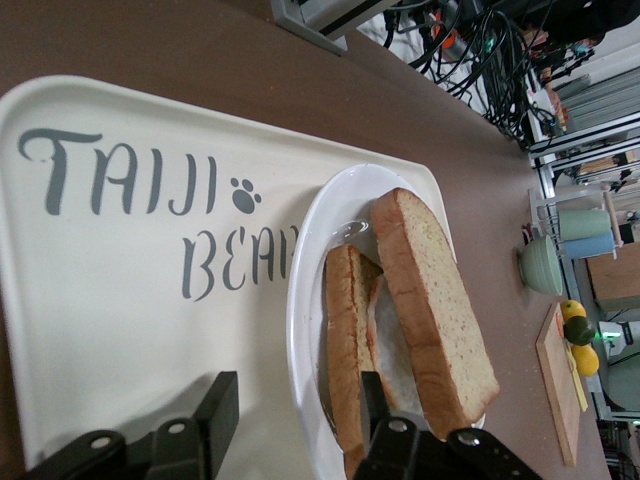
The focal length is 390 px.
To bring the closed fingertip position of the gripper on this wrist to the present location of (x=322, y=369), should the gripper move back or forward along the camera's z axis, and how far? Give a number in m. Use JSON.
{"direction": "forward", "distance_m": 0.047}

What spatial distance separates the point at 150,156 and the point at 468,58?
708mm

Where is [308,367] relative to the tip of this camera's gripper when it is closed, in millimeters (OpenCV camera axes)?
(4, -7, 9)

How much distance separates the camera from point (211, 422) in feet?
0.405

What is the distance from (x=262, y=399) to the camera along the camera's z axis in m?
0.186

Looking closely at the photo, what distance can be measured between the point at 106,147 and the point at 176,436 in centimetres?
11.1

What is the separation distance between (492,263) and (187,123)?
1.765 ft

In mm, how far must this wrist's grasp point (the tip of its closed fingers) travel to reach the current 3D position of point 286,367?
41

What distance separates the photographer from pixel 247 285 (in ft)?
0.638

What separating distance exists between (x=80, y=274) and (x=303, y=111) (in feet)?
0.606

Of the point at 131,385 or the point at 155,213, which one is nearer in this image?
the point at 131,385

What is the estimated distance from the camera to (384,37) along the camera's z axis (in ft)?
1.421

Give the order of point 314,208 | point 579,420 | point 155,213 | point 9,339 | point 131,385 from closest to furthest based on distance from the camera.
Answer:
point 9,339 < point 131,385 < point 155,213 < point 314,208 < point 579,420

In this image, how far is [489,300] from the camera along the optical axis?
542mm

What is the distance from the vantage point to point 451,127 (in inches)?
22.62

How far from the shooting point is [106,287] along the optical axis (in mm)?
142

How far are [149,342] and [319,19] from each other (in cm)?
24.9

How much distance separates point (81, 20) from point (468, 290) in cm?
44.8

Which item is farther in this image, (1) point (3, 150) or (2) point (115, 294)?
(2) point (115, 294)

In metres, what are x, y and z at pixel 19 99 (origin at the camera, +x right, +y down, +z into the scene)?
(-0.099, -0.047, 0.125)

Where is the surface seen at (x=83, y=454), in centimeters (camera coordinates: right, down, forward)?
(-6.3, 5.5, 10.1)

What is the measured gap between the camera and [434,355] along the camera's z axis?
19.3 cm

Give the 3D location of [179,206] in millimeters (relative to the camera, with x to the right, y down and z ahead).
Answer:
(-65, -17, 174)

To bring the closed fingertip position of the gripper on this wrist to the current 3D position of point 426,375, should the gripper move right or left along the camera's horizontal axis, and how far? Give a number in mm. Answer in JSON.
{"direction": "right", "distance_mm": 62}

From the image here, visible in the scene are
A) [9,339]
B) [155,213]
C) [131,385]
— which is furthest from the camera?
[155,213]

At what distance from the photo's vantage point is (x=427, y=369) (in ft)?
0.633

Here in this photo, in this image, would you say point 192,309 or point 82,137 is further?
point 192,309
